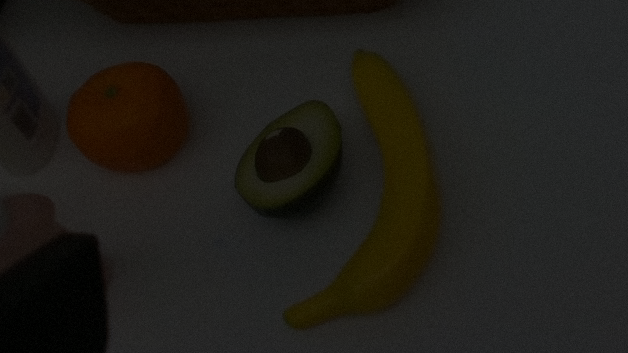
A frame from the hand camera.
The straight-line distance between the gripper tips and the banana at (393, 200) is 290mm.
